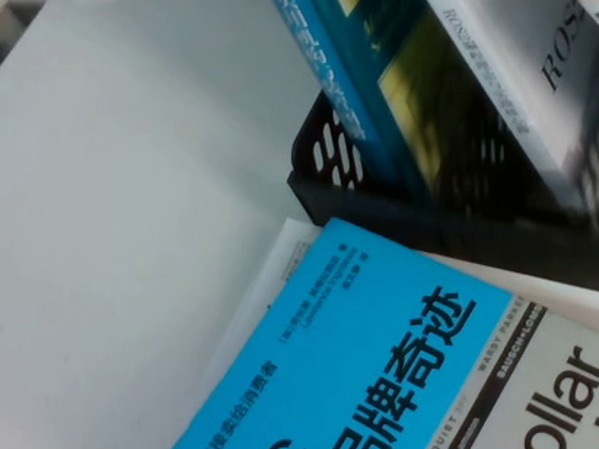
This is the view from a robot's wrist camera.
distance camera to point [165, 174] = 63.6 centimeters.
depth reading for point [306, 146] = 47.4 centimeters.
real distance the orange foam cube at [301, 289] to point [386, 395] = No orange foam cube in this image.
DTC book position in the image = [376, 427]
